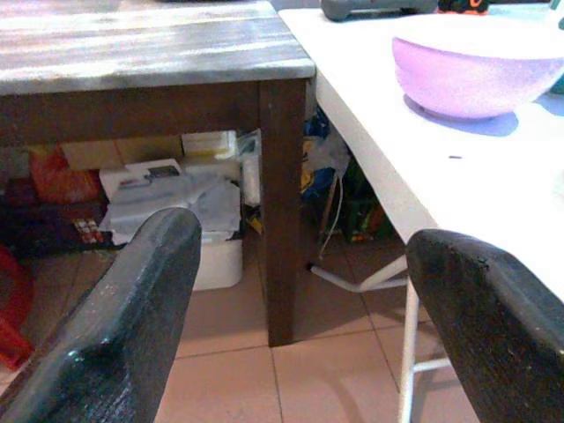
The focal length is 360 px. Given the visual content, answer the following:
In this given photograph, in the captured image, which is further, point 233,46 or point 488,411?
point 233,46

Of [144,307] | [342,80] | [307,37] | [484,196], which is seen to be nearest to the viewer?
[144,307]

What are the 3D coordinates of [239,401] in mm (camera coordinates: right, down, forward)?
(-111, 438, 813)

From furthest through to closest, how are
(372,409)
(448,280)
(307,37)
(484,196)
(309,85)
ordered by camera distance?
1. (372,409)
2. (307,37)
3. (309,85)
4. (484,196)
5. (448,280)

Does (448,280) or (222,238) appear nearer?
(448,280)

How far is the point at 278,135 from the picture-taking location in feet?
1.638

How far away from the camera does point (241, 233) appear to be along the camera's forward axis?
0.912 metres

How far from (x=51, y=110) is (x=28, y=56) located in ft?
0.336

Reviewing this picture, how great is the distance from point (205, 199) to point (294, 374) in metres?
0.492

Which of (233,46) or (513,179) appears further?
(233,46)

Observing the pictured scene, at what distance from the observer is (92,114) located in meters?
0.422

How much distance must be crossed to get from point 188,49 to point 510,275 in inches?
19.38

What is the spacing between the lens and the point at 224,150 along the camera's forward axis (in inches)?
42.25

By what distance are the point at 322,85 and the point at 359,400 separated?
0.717 meters

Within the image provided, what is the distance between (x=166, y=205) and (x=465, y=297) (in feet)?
2.966

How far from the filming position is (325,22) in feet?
2.013

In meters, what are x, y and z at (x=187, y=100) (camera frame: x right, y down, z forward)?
(-0.121, -0.133, 0.431)

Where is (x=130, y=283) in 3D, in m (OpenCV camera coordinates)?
(-0.028, 0.013, 0.065)

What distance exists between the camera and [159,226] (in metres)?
0.087

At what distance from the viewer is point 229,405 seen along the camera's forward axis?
807 millimetres

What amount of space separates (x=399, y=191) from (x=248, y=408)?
0.735m

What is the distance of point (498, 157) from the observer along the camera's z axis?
0.877 feet

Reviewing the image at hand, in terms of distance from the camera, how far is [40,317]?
0.964 meters
